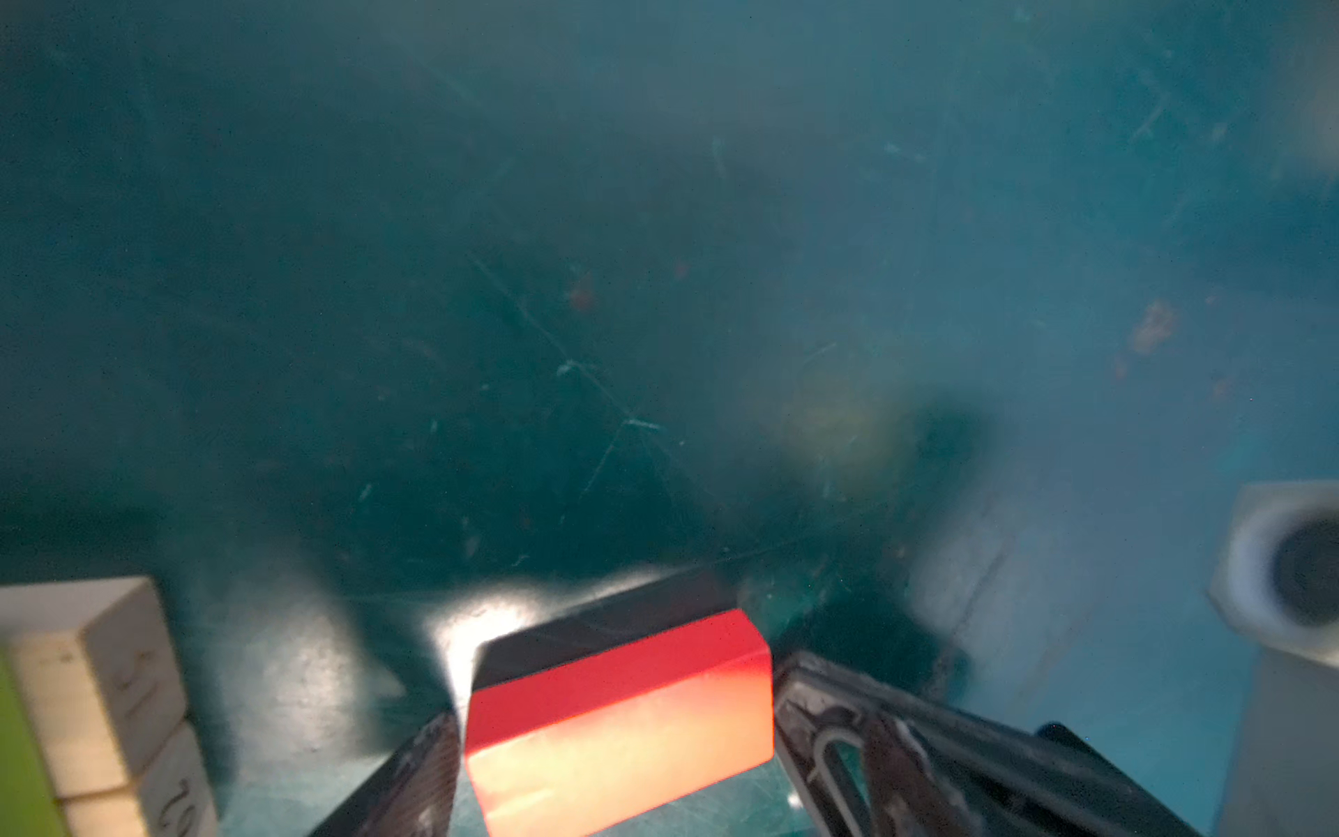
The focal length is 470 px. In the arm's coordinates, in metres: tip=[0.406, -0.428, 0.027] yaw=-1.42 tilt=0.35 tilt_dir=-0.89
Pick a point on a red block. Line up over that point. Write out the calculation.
Red block: at (611, 734)
Where the gripper would land: (657, 724)
Offset right in the picture: about -0.010 m
Offset up in the picture: about 0.002 m
Picture right, in the arm's axes = (cos(yaw), sin(yaw)) = (cos(-1.42), sin(-1.42)) = (0.150, -0.989)
Picture up, in the arm's axes = (-sin(yaw), cos(yaw)) = (0.989, 0.150)
Move = offset right * picture right + offset up * picture up = -0.010 * (0.150, -0.989) + 0.002 * (0.989, 0.150) = (0.000, 0.010) m
Target = tip + move = (0.406, -0.428) + (0.000, 0.010) = (0.406, -0.418) m
Distance to move = sqrt(0.000^2 + 0.010^2) = 0.010 m
Lined up to begin with (within 0.02 m)? 0.010 < 0.02, so yes
